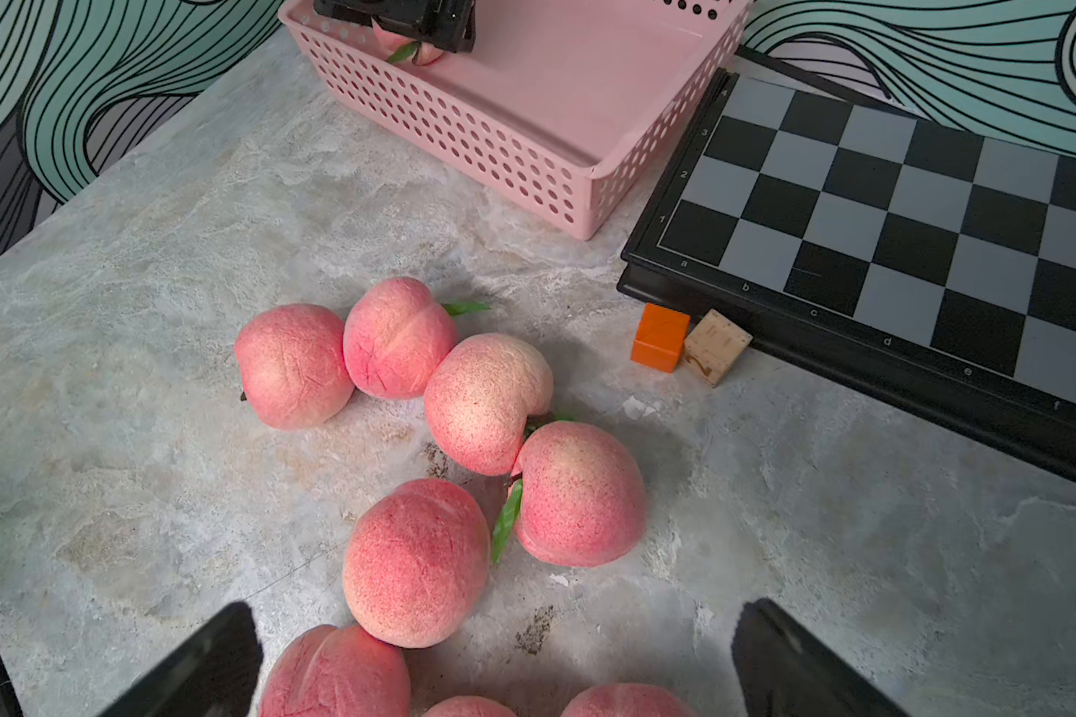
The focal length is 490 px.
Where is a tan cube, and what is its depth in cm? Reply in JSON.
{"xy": [718, 341], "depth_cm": 30.3}
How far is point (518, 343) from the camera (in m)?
0.291
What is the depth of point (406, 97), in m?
0.392
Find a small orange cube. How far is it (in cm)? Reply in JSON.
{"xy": [660, 334], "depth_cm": 31.1}
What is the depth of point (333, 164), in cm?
45.4
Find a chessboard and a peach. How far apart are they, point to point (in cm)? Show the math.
Chessboard: at (949, 266), depth ≈ 28.9 cm
Peach: at (414, 575), depth ≈ 23.0 cm
Difference across the image ≈ 34.2 cm
Depth difference = 28.9 − 23.0 = 5.9 cm
Total distance = √(difference across the image² + depth difference²) = √(34.2² + 5.9²) = 34.7 cm
